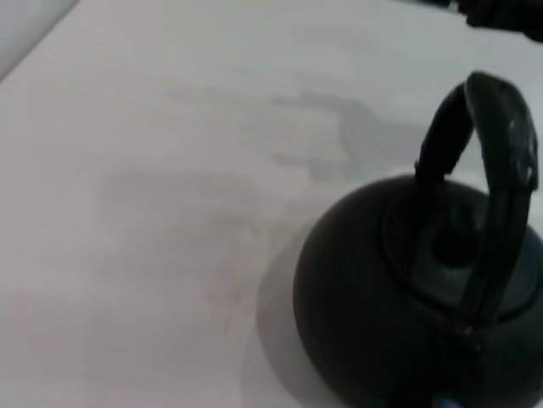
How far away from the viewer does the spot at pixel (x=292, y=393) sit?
26.6 cm.

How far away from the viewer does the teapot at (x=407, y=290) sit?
22.0 cm.

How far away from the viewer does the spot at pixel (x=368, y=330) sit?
22.2 cm.

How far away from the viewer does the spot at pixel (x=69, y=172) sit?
34.7 cm.

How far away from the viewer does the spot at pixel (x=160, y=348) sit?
27.6 cm.

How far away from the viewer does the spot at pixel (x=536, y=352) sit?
21.1 cm.

